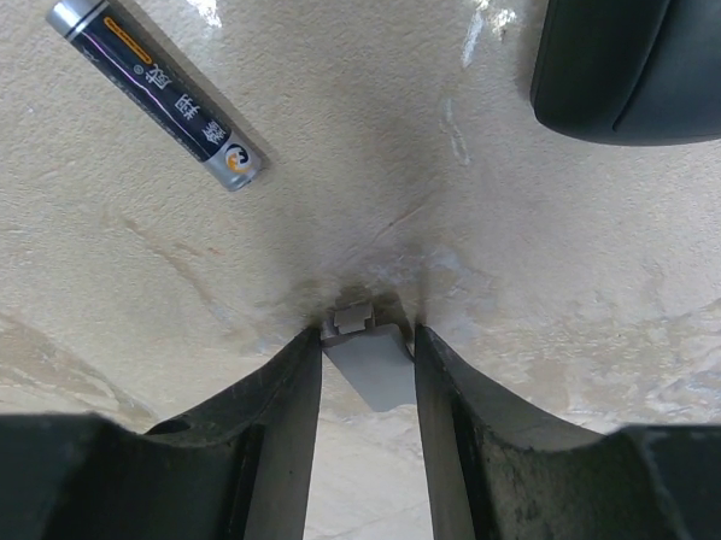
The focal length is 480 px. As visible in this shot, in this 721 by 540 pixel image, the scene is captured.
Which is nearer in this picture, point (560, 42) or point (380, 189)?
point (560, 42)

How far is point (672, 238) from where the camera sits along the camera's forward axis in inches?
4.95

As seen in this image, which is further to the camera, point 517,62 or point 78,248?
point 78,248

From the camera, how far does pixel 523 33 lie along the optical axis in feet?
0.292

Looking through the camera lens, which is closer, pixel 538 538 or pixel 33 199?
pixel 538 538

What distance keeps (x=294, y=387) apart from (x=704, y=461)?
75mm

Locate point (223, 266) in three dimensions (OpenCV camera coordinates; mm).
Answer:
(-37, -1, 128)

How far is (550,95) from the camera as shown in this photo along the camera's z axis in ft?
0.287

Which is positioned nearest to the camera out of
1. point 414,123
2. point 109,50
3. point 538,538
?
point 538,538

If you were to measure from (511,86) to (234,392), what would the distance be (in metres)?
0.082

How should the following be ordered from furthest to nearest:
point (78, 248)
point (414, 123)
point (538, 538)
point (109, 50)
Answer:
point (78, 248) → point (414, 123) → point (109, 50) → point (538, 538)

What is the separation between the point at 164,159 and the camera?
4.14 inches

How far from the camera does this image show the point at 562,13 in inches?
3.16

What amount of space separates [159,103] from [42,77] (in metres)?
0.026

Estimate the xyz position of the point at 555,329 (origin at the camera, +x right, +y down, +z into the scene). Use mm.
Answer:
(63, 19, 151)

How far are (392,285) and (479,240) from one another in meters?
0.027

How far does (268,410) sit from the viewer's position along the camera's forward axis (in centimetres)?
7.9

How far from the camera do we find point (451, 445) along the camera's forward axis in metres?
0.076

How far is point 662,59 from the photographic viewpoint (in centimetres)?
7.2

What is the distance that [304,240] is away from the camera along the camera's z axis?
0.122 m

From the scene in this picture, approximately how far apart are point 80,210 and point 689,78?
12.7cm

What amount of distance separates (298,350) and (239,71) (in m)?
0.063

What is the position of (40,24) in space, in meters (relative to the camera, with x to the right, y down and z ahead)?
(-0.057, -0.044, 0.086)
